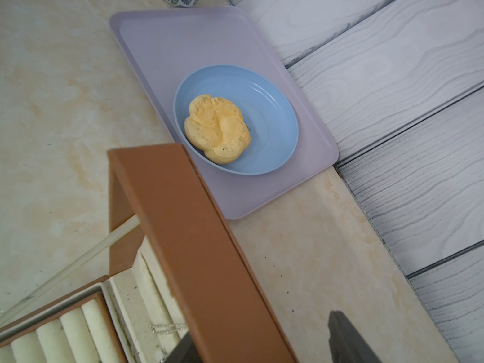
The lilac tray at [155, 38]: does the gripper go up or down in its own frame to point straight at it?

up

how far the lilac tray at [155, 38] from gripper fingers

44.4 cm

